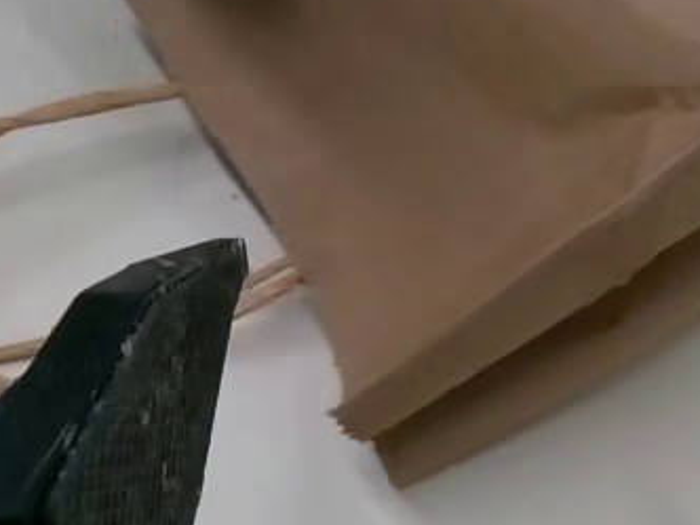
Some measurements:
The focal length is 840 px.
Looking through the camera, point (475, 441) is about 20.5 cm away.
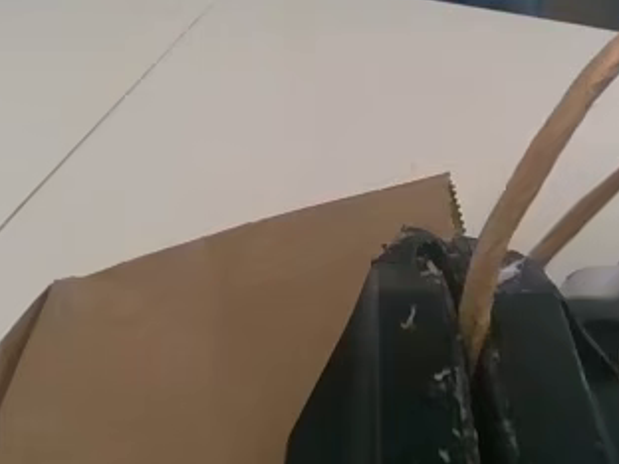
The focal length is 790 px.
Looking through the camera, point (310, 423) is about 6.7 cm away.
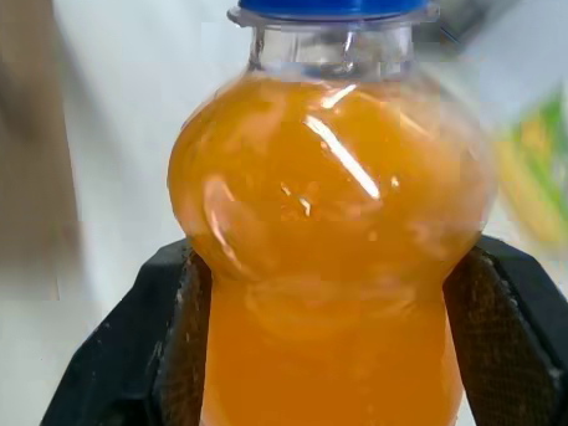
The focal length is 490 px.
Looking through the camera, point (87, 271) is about 24.1 cm away.
